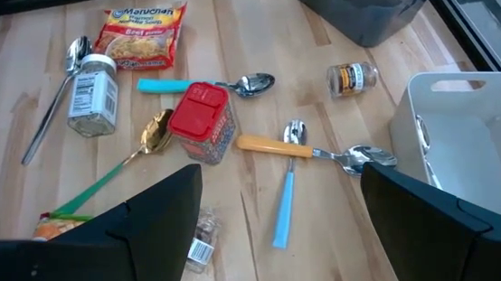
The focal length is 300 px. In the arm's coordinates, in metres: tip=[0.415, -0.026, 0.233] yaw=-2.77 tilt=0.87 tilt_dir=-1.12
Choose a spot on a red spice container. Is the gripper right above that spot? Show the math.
Red spice container: at (203, 123)
Where the gripper would land: (292, 255)
Gap right in the picture ≈ -0.085 m
Gap up in the picture ≈ 0.118 m
Picture right, in the arm's axes = (cos(yaw), sin(yaw)) = (cos(-2.77), sin(-2.77)) = (-0.932, -0.363)
Picture up, in the arm's axes = (-sin(yaw), cos(yaw)) = (0.363, -0.932)
Move = gap right × picture right + gap up × picture up = -0.085 × (-0.932, -0.363) + 0.118 × (0.363, -0.932) = (0.122, -0.079) m
New position = tip + move = (0.415, -0.026) + (0.122, -0.079) = (0.537, -0.105) m
Distance to move = √(0.122² + (-0.079)²) = 0.145 m
Lined up (within 0.02 m)? 0.145 ≥ 0.02, so no
